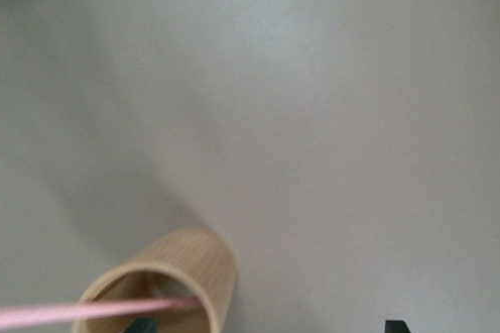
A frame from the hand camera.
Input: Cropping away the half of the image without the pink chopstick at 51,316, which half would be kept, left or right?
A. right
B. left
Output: B
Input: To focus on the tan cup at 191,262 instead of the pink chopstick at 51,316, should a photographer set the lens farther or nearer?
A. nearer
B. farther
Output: B
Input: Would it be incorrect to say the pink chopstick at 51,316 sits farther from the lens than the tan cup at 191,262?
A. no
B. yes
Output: B
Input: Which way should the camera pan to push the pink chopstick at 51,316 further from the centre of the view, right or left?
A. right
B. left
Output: A
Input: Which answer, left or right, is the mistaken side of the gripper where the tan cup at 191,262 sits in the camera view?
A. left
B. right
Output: B
